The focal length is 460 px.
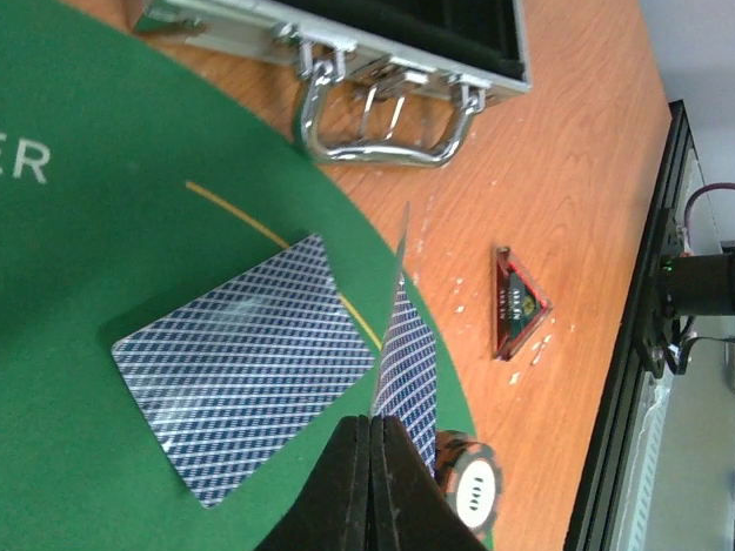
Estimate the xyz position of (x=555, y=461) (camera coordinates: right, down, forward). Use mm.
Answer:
(132, 130, 321)

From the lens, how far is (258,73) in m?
0.174

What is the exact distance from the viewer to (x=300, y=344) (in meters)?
0.176

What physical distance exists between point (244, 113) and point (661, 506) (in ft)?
1.757

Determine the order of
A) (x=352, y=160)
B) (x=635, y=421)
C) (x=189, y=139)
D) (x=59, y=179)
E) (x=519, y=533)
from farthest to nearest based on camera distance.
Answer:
(x=635, y=421)
(x=519, y=533)
(x=352, y=160)
(x=189, y=139)
(x=59, y=179)

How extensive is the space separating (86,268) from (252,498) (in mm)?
94

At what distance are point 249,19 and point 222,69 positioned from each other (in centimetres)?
2.7

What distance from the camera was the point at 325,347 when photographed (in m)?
0.183

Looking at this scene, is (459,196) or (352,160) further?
(459,196)

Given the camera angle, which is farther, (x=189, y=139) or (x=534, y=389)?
(x=534, y=389)

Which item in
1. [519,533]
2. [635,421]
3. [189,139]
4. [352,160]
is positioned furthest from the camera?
[635,421]

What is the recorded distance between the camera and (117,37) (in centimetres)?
13.9

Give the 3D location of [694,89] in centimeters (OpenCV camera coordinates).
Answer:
(44.4, -25.2, 62.6)

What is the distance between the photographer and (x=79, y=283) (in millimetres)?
127

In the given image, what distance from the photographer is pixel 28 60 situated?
0.402 ft

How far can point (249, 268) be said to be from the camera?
0.165 meters

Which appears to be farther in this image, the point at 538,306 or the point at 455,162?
the point at 538,306

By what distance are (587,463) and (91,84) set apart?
1.320 ft

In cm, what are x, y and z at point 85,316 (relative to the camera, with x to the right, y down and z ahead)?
(-8.0, 1.2, 12.8)

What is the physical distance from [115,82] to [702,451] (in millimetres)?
736

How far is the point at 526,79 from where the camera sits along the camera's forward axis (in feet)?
0.843

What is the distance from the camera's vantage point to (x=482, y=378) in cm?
26.5

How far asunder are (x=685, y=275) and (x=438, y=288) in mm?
355
